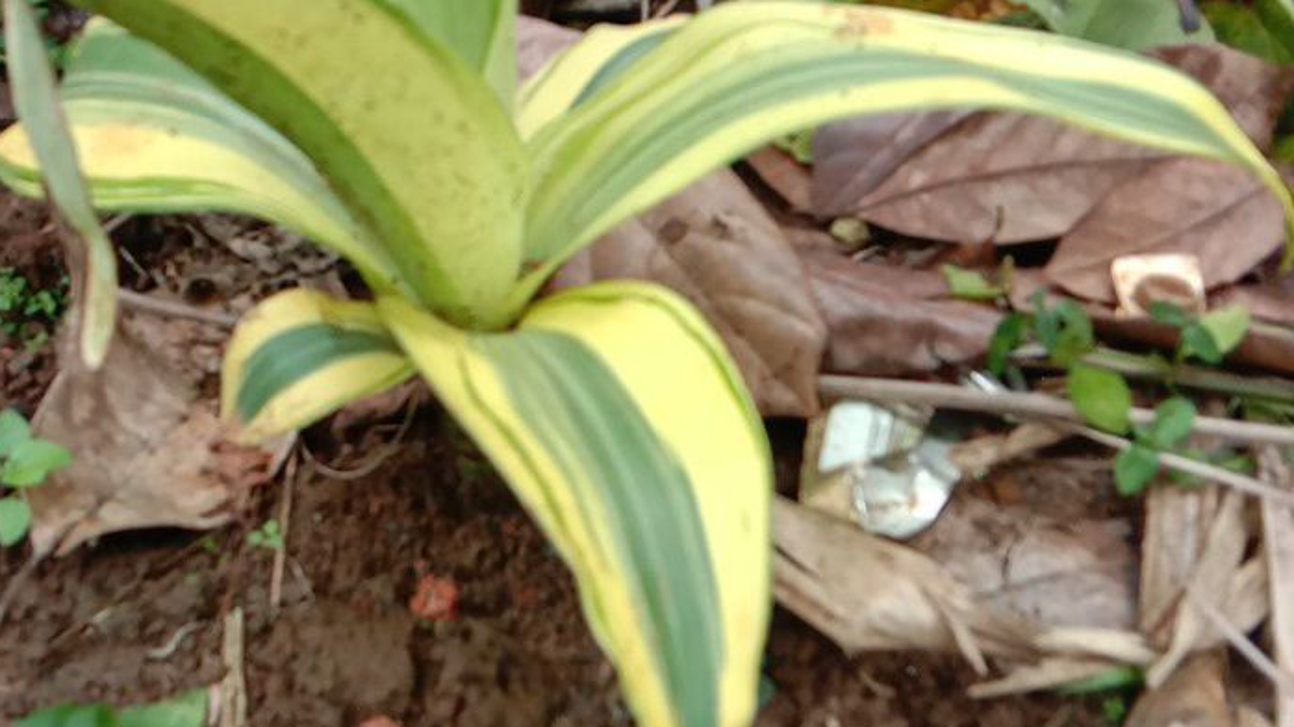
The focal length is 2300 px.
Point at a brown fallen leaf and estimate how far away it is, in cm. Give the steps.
Position in the image: (725, 282)
Endpoints: (646, 214), (820, 366)
Apparent size = sqrt((820 - 646)**2 + (366 - 214)**2) = 231 px
Real size ~ 5.9 cm
Depth = focal length * real size / apparent size = 2300 * 5.9 / 231 = 58.7 cm
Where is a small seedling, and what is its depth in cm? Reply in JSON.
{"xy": [4, 471], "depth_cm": 55.7}
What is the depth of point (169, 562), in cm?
57.0
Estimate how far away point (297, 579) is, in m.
0.560
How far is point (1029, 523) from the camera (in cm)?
55.6
